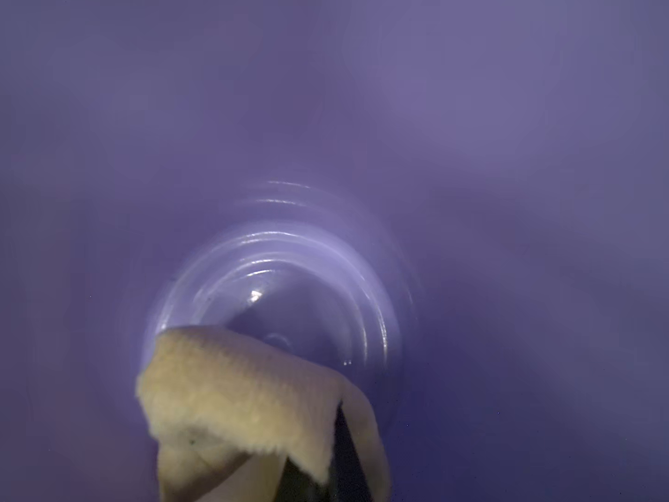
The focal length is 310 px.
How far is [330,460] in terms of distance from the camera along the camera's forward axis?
0.224ft

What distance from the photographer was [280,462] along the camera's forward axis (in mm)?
73

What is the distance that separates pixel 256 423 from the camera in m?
0.076

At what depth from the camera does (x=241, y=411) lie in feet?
0.253

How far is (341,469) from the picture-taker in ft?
0.216

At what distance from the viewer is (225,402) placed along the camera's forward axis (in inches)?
3.08

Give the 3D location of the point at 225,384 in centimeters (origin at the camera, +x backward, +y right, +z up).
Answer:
(-7.8, -2.8, -3.2)

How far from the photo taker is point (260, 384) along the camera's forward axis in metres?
0.078

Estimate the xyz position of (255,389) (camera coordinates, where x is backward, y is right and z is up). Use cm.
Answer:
(-7.7, -2.0, -3.2)

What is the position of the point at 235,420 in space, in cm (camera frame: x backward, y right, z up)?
(-7.7, -2.5, -4.0)

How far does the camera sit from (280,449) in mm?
70

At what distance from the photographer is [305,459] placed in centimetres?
6.7
